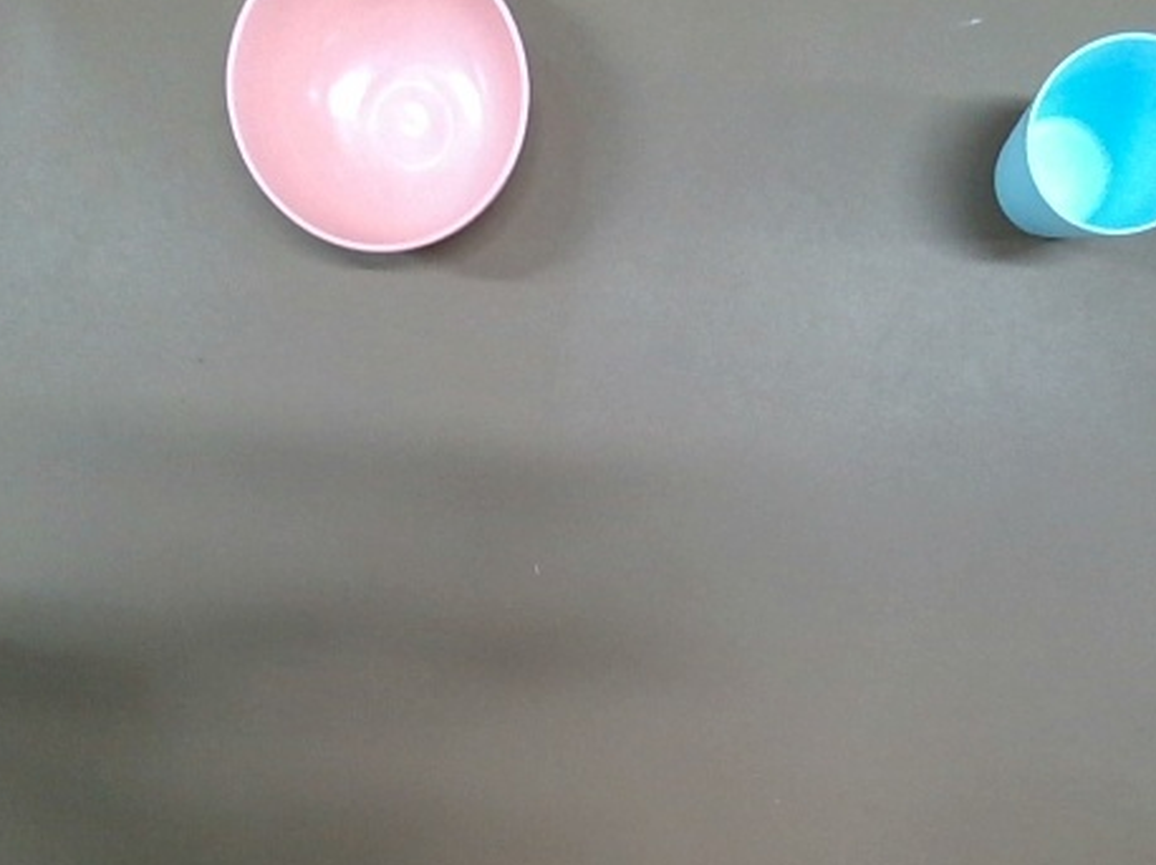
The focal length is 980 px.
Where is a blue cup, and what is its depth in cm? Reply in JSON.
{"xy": [1114, 147], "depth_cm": 44.8}
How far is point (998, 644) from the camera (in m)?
0.505
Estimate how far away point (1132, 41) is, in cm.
38.4
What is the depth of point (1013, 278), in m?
0.472
